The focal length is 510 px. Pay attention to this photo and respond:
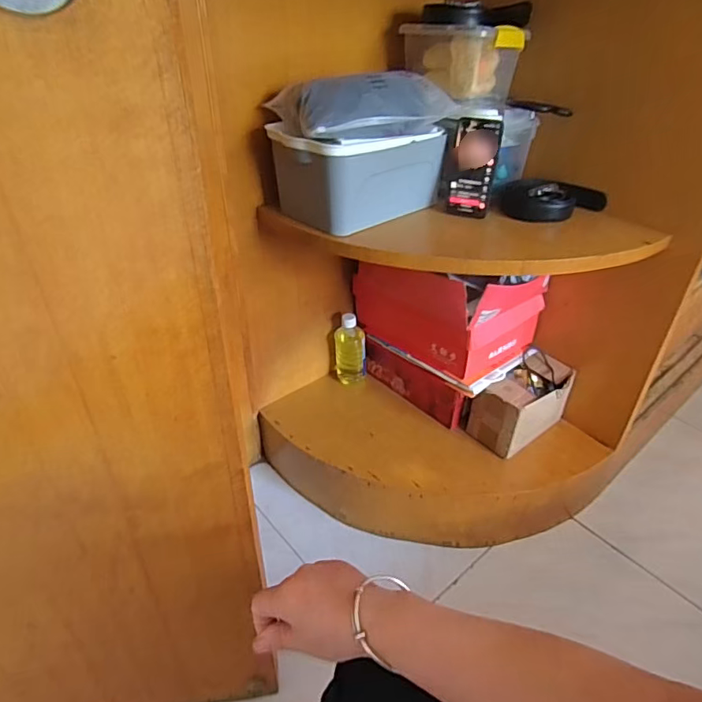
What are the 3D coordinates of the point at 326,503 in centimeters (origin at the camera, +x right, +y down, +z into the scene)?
(-5.1, 32.5, 107.5)

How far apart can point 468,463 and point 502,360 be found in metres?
0.222

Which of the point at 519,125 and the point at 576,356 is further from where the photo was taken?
the point at 576,356

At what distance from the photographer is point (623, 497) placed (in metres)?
1.228

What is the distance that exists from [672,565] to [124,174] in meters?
1.298

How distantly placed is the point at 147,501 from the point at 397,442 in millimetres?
608

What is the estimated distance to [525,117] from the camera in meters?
0.886

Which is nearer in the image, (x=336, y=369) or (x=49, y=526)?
(x=49, y=526)

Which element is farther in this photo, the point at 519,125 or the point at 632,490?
the point at 632,490

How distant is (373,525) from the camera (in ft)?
3.293

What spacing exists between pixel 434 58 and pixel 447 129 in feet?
0.398

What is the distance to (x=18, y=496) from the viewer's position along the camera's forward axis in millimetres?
476

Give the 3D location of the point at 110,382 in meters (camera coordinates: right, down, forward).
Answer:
(-0.198, 0.026, 0.414)

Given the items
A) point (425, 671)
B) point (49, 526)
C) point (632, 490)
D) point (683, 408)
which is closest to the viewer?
point (425, 671)

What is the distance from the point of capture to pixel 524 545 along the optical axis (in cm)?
104.2

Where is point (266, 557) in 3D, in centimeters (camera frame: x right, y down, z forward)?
(-16.7, 40.6, 99.4)

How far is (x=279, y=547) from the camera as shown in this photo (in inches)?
39.86

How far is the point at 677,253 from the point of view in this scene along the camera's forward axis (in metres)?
0.837

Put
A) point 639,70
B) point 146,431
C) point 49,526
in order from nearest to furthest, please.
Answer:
point 146,431 < point 49,526 < point 639,70

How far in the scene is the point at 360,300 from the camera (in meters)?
1.130

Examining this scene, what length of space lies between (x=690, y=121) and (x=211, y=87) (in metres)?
0.723

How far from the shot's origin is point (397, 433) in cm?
105.5
